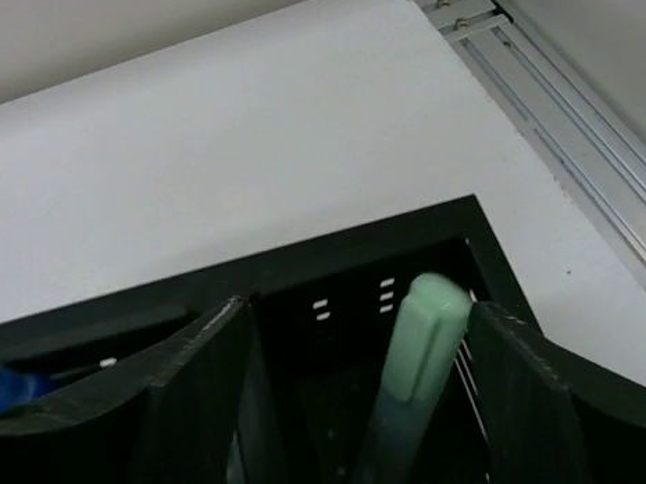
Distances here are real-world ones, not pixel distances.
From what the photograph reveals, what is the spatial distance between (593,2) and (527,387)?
401mm

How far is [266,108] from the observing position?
1.269ft

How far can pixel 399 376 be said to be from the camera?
18.7 centimetres

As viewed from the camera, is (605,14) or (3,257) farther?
(605,14)

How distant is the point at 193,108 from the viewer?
39.2cm

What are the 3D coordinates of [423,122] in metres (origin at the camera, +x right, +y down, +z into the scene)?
(0.068, -0.082, 0.370)

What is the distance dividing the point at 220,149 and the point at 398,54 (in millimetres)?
149

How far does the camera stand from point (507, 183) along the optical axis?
0.341 m

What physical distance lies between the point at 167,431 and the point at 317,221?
25.3 cm

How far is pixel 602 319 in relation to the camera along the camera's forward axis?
0.963 ft

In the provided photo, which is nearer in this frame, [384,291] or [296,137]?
[384,291]

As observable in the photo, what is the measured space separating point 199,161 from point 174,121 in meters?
0.042

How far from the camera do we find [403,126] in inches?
14.56

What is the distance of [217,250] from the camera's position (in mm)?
336

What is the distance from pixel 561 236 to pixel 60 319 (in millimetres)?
269

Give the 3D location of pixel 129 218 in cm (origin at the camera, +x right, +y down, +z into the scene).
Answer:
(-12.1, -1.5, 35.2)

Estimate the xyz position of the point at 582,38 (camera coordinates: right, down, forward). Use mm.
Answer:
(206, -162, 419)

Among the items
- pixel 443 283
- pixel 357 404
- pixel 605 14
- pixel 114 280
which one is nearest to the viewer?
pixel 443 283

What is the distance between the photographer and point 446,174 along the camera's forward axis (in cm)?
34.9

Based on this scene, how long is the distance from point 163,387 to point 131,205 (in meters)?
0.287

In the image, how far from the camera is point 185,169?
366 millimetres

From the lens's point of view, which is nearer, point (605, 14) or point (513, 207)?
point (513, 207)

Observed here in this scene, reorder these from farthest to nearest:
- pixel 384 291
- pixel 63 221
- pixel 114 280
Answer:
1. pixel 63 221
2. pixel 114 280
3. pixel 384 291
